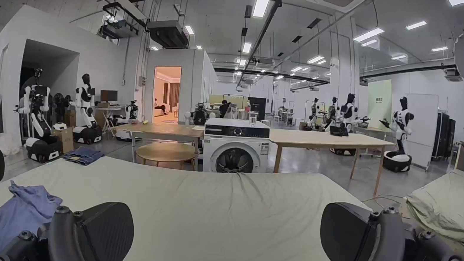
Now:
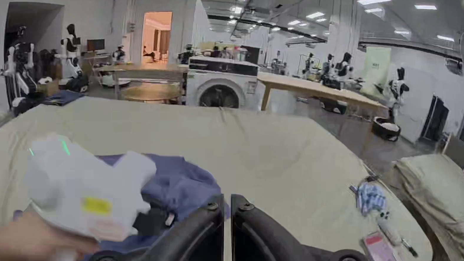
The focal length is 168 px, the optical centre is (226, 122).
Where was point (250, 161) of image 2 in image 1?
[271, 229]
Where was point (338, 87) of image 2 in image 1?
[345, 132]
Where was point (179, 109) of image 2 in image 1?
[199, 177]
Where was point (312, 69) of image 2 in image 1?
[318, 114]
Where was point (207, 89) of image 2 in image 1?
[223, 152]
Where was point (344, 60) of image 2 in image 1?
[349, 102]
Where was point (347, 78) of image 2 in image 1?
[353, 118]
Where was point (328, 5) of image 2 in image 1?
[327, 47]
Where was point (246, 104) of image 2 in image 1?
[261, 164]
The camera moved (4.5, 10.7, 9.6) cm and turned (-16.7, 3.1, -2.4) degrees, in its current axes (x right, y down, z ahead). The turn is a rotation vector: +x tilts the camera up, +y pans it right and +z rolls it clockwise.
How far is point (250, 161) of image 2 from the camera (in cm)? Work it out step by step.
In image 1: (271, 229)
Lens distortion: too large to triangulate
Depth by eye ≈ 55.0 cm
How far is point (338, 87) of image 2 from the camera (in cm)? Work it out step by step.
In image 1: (345, 132)
Lens distortion: too large to triangulate
Depth by eye ≈ 182.8 cm
